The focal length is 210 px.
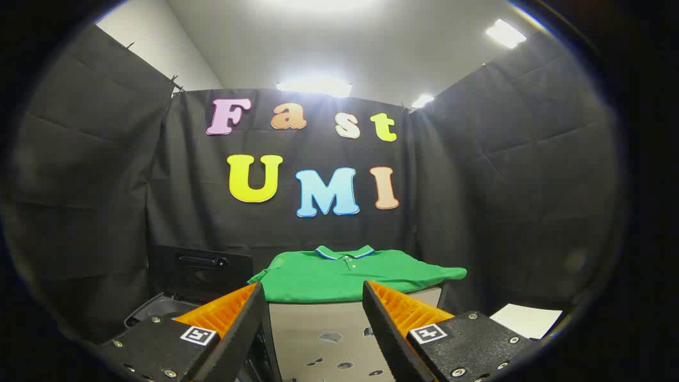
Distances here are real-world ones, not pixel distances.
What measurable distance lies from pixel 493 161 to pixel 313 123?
1.07 m

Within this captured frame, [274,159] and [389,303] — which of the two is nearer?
[389,303]

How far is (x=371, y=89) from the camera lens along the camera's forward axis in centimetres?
275.3

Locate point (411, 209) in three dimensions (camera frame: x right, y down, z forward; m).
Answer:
(0.441, 0.129, 1.229)

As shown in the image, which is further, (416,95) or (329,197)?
(416,95)

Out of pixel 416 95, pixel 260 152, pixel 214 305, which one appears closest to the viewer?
pixel 214 305

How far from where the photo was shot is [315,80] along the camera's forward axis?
254.3 centimetres

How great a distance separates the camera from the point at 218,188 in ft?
3.27

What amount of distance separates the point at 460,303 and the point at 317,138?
134.5 cm

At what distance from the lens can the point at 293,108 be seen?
50.07 inches

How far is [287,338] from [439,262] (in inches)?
35.96

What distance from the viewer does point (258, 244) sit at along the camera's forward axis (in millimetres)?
1007

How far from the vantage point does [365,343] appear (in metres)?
0.35

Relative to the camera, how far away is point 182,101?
99.0 cm

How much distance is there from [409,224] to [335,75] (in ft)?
8.00

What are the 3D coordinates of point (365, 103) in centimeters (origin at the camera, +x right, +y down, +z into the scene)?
(20.7, -76.0, 145.1)

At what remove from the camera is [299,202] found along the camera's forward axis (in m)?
1.13
